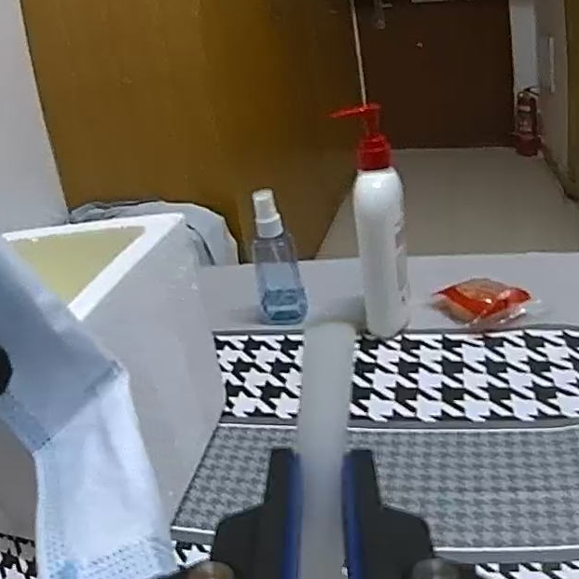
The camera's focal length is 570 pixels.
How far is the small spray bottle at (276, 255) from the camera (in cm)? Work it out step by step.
Real size ~ 13.1 cm
Edges: (267, 189), (286, 325)
Apparent size = sqrt((286 - 267)**2 + (325 - 189)**2) = 137 px
Distance from the camera = focal length * real size / apparent size = 570 * 13.1 / 137 = 54.5 cm
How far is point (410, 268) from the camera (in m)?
0.614
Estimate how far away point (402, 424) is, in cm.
40.4
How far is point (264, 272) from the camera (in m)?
0.529
